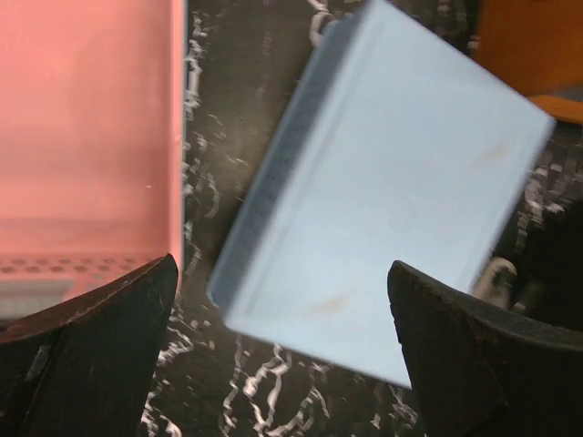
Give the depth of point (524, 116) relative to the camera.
Depth: 29.1 centimetres.
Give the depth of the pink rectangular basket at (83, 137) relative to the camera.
Depth: 28.9 centimetres.
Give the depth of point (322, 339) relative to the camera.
Depth: 28.3 centimetres.
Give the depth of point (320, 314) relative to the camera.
Depth: 27.9 centimetres.
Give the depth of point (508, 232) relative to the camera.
Depth: 41.0 centimetres.
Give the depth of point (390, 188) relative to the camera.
Depth: 27.5 centimetres.
